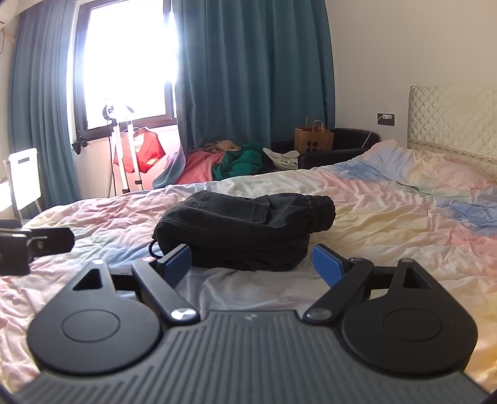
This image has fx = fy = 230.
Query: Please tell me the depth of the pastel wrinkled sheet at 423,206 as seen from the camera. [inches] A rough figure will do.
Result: 22 in
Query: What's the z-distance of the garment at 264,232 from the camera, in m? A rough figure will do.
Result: 0.38 m
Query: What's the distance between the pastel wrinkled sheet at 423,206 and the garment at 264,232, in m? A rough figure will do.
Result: 0.53 m
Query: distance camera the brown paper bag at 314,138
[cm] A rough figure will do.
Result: 178 cm
